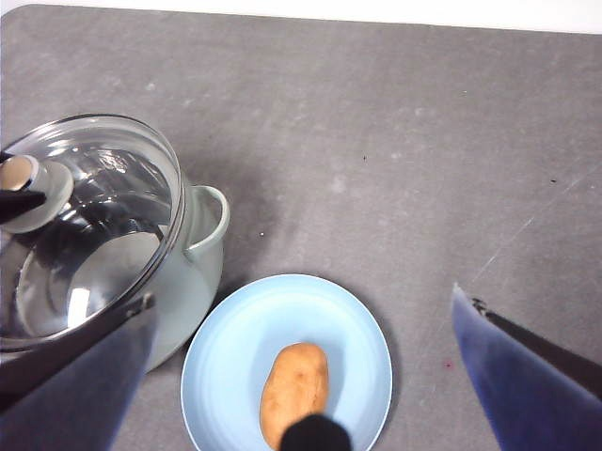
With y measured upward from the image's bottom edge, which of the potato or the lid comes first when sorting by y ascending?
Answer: the potato
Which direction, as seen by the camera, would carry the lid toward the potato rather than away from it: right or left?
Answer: right
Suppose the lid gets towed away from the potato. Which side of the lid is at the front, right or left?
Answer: left
